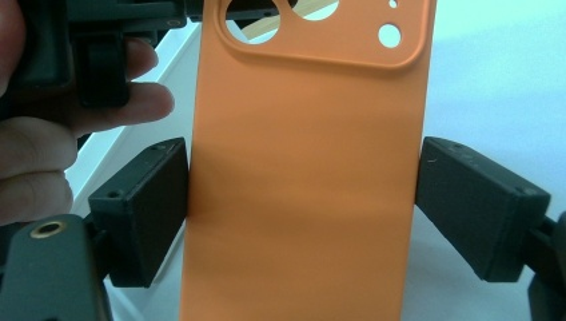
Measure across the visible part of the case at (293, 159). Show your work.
Real size ≈ 6.9 cm
Endpoints: (193, 152), (416, 168)
Size in pixels = √((416 - 193)² + (168 - 152)²) = 224 px
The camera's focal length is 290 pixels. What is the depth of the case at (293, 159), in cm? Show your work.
Distance from the camera = focal length · real size / size in pixels = 290 · 6.9 / 224 = 8.9 cm
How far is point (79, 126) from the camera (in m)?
0.130
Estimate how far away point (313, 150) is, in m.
0.098
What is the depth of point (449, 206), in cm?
7.8
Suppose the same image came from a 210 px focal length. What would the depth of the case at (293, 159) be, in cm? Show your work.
Distance from the camera = focal length · real size / size in pixels = 210 · 6.9 / 224 = 6.5 cm
